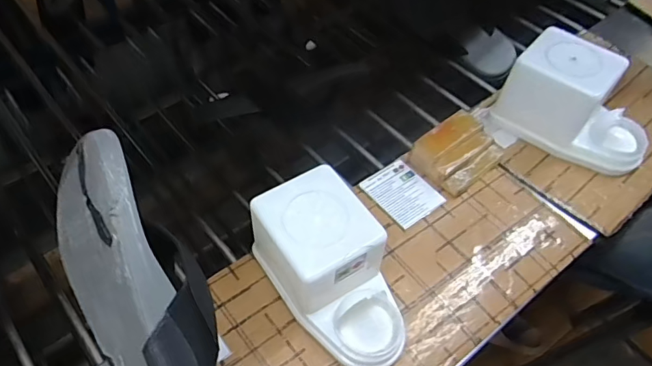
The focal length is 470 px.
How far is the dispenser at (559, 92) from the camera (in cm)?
61.0
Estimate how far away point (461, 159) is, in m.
0.589
